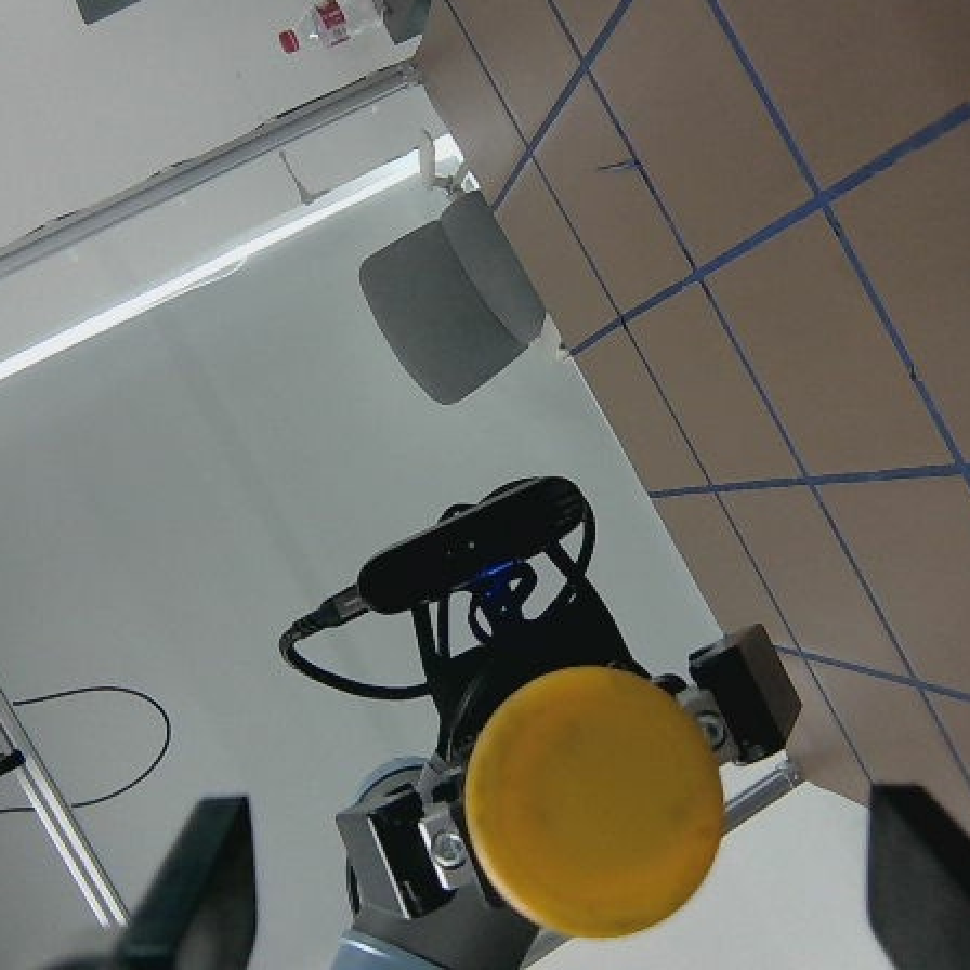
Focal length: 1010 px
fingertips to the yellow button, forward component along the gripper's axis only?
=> 0.4 inches
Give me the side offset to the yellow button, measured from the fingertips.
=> right 0.3 inches
